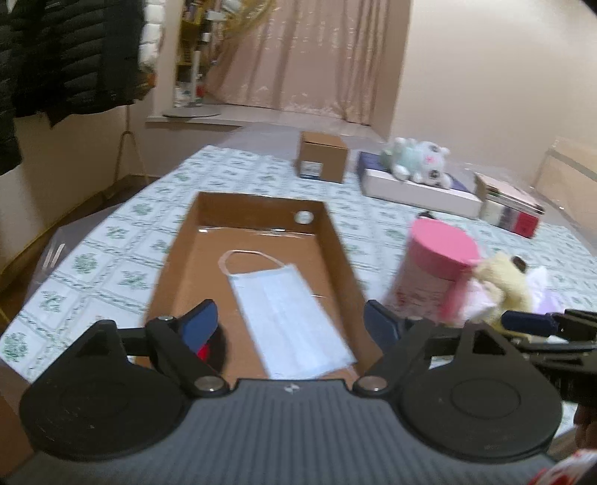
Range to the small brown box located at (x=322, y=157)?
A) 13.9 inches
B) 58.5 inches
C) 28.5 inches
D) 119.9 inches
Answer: C
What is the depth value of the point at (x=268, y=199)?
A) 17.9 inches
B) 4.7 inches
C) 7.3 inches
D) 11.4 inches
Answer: A
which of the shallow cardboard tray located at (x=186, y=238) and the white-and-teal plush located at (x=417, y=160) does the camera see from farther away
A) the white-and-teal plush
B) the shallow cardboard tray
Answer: A
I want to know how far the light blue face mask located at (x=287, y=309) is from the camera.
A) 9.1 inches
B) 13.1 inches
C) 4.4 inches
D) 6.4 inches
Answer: B
